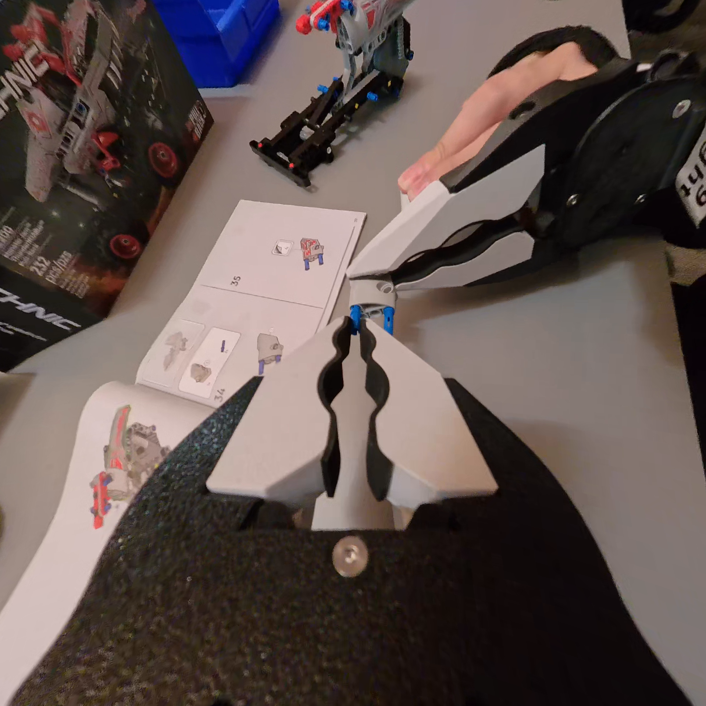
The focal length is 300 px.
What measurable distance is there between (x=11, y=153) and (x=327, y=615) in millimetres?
299

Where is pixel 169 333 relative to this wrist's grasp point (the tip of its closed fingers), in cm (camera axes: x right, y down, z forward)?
(-14.4, -0.1, 8.1)

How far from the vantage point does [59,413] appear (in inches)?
8.86

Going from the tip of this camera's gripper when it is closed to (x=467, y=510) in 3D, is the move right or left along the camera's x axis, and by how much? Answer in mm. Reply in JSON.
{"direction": "right", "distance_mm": 24}

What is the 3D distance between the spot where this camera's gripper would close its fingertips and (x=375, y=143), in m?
0.239

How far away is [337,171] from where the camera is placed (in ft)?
0.936

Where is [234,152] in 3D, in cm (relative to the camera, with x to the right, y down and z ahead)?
(-12.7, -21.5, 31.7)

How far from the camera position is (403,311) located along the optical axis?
22.0cm

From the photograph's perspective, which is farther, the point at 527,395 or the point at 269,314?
the point at 269,314

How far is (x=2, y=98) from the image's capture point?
0.176 meters

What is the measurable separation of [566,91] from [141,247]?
1.061 ft

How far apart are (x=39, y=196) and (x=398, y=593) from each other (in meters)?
0.302

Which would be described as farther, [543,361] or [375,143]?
[375,143]

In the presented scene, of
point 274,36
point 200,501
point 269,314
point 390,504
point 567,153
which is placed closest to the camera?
point 200,501

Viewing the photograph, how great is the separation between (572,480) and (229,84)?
520 millimetres

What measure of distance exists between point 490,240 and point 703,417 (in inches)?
6.73

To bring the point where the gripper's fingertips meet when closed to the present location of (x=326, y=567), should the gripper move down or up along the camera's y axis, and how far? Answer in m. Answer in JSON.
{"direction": "down", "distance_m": 0.050}

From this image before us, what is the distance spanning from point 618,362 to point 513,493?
0.182m

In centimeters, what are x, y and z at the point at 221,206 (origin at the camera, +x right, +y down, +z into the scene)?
(-12.7, -14.2, 28.7)

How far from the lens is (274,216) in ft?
0.895

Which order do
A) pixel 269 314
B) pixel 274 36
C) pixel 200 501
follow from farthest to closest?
pixel 274 36, pixel 269 314, pixel 200 501

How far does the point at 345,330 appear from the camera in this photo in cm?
12.6

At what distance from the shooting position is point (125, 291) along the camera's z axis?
0.865ft

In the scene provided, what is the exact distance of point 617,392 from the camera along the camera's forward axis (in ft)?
0.591

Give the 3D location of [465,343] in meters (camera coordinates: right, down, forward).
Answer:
(0.078, -0.006, 0.205)

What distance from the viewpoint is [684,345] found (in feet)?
0.653

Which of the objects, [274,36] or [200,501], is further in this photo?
[274,36]
